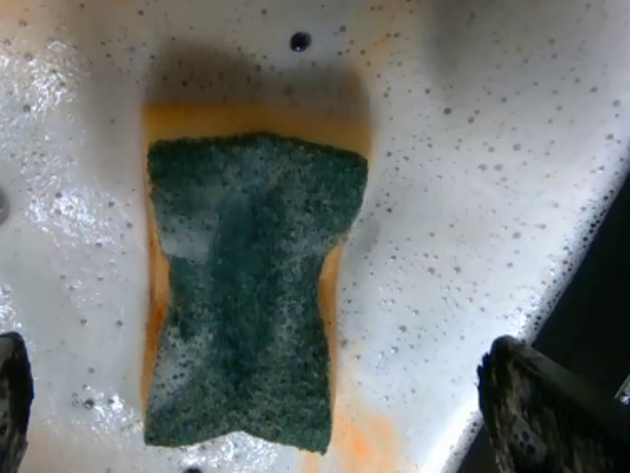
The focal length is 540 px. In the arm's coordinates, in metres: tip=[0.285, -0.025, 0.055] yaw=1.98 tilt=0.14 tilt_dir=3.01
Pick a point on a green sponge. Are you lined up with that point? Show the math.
Green sponge: pixel (253, 288)
Going straight down, the gripper lands at: (241, 262)
Offset right in the image ≈ 0.003 m
Offset up in the image ≈ -0.007 m
Image right, in the arm's axes = (cos(yaw), sin(yaw)) = (cos(1.98), sin(1.98)) = (-0.398, 0.917)
Image up, in the arm's axes = (-sin(yaw), cos(yaw)) = (-0.917, -0.398)
Move = offset right × image right + offset up × image up = 0.003 × (-0.398, 0.917) + (-0.007) × (-0.917, -0.398) = (0.005, 0.006) m
Target = tip + move = (0.285, -0.025) + (0.005, 0.006) = (0.290, -0.019) m
Length of the move = √(0.005² + 0.006²) = 0.008 m
Lined up (within 0.02 m)? 0.008 < 0.02, so yes
